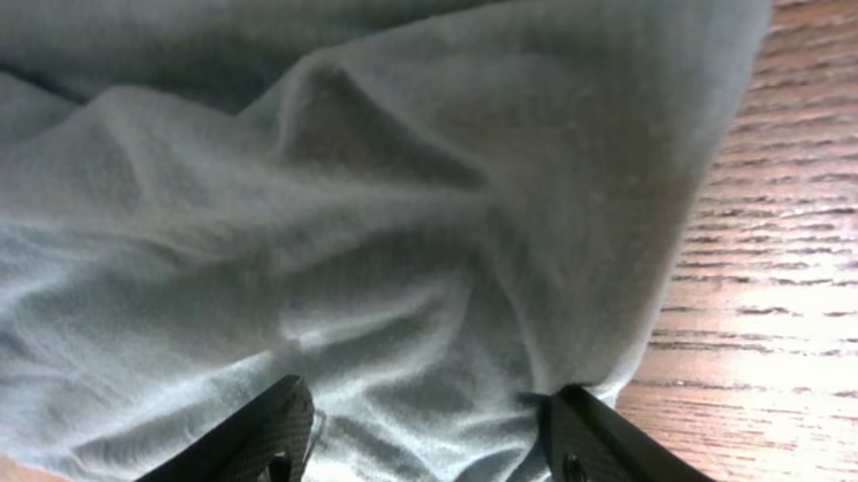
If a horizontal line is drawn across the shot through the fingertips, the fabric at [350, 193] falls above it.
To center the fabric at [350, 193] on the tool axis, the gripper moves 1.2 cm left and 4.8 cm up.
